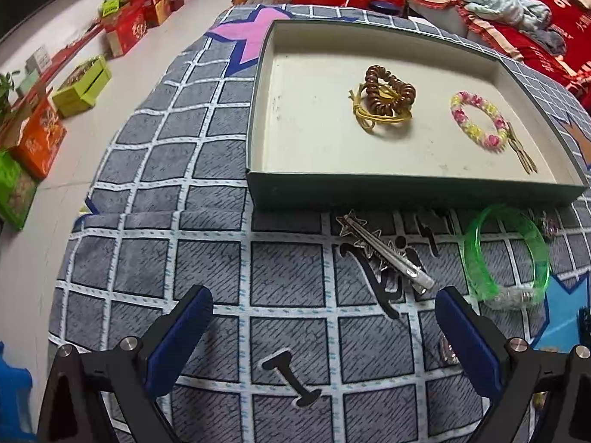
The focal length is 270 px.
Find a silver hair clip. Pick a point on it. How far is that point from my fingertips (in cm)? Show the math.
Where the fingertips would meet: at (322, 280), depth ~ 13.1 cm
Silver hair clip: at (352, 226), depth ~ 14.5 cm
Ahead = object depth - fingertip depth = 14.5 - 13.1 = 1.4 cm
Right of the fingertips ~ 1.6 cm
Down from the fingertips ~ -2.7 cm
Straight-line distance = sqrt(ahead**2 + right**2 + down**2) = sqrt(1.4**2 + 1.6**2 + (-2.7)**2) = 3.4 cm
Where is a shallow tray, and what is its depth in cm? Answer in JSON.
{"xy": [309, 156], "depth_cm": 16.9}
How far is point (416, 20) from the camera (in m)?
1.341
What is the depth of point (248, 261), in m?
0.132
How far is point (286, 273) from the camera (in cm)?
13.1
